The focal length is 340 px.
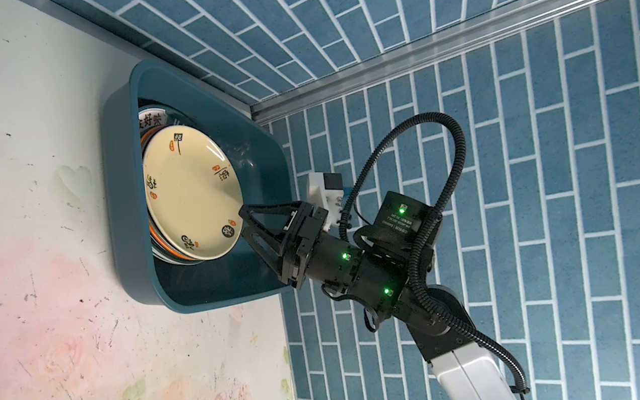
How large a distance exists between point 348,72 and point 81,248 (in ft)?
1.713

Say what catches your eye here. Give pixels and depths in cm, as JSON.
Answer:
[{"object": "cream plate", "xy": [189, 191], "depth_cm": 41.2}]

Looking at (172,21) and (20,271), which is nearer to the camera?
(20,271)

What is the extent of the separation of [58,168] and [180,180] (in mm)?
129

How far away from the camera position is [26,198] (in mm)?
266

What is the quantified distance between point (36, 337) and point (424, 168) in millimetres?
599

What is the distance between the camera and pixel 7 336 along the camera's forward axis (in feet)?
0.743

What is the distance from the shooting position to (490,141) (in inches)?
24.21

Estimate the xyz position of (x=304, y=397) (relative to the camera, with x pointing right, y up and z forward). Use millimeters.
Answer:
(-37, -416, 710)

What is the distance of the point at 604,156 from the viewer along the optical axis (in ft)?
1.870

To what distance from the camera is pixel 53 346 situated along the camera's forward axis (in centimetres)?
25.5

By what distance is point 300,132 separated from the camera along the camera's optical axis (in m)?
0.717

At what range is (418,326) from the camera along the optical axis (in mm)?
332

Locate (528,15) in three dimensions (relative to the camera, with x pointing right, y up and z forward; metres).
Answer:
(0.299, 0.246, 0.587)

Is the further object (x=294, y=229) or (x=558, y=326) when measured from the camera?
(x=558, y=326)

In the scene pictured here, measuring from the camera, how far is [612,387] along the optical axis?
0.551 m

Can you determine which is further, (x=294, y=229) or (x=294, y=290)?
(x=294, y=290)

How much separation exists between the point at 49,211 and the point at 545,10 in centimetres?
68.9
